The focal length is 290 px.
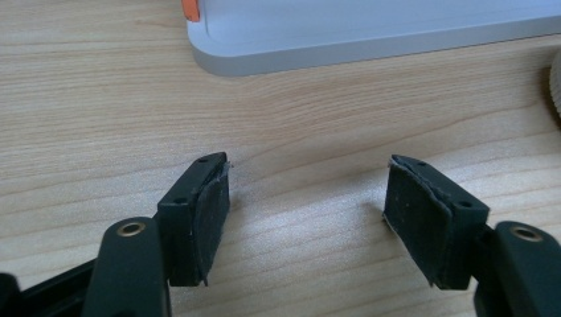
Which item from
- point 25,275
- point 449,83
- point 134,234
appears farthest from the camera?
point 449,83

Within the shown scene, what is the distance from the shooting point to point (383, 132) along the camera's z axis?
4.98 inches

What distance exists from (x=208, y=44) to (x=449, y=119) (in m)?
0.118

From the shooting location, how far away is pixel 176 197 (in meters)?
0.068

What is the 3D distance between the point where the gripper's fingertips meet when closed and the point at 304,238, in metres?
0.024

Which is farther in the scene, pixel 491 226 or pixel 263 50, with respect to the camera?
pixel 263 50

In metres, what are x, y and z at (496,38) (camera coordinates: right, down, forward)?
(0.120, -0.066, 0.157)

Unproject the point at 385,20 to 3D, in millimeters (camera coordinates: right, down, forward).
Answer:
(58, -75, 156)

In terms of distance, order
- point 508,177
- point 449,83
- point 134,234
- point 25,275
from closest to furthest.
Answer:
point 134,234, point 25,275, point 508,177, point 449,83

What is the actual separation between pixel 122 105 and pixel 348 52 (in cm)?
11.1

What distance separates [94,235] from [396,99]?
0.452 feet

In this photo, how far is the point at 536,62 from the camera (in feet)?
0.500

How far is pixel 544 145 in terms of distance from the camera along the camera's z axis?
0.411 feet

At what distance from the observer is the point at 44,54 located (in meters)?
0.145

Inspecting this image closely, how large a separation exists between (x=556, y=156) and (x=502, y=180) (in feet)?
0.100

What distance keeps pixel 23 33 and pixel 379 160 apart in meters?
0.194

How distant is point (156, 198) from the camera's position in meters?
0.108

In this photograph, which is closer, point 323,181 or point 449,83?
point 323,181

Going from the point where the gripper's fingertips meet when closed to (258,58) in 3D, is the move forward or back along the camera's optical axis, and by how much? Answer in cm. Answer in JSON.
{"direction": "forward", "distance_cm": 2.3}

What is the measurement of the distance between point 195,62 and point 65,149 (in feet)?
0.230

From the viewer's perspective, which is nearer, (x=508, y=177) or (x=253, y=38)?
(x=508, y=177)

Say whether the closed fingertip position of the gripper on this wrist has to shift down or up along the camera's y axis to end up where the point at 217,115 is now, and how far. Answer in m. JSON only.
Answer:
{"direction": "up", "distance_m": 0.026}

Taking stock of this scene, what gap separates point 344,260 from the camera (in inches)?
3.89

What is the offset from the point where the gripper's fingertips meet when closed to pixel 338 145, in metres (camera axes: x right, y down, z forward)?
(0.014, -0.012, 0.010)

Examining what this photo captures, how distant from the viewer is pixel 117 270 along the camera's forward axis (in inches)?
2.08

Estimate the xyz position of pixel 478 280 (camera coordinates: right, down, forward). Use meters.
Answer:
(0.045, 0.028, 0.064)

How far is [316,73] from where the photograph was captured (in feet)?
0.471
